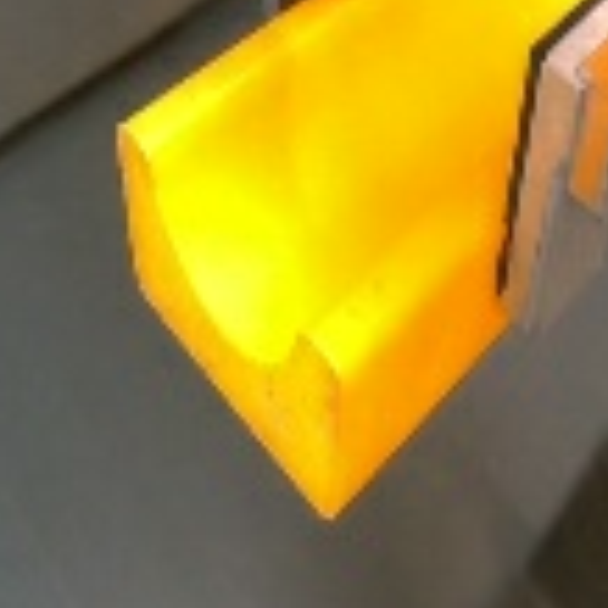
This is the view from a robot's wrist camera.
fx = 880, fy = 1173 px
[request] what is the distance from camera to the surface at column 220, row 521 minus the distance to the surface at column 170, row 181
Give it in cm.
[reply] 13.2 cm.
[request] between the surface at column 343, row 326 and the surface at column 92, row 158 which is further from camera
[reply] The surface at column 92, row 158.
[request] If you measured straight from the surface at column 343, row 326 to the surface at column 170, row 181 with a ruler, what would you get? Give it in cm.
[reply] 3.5 cm.
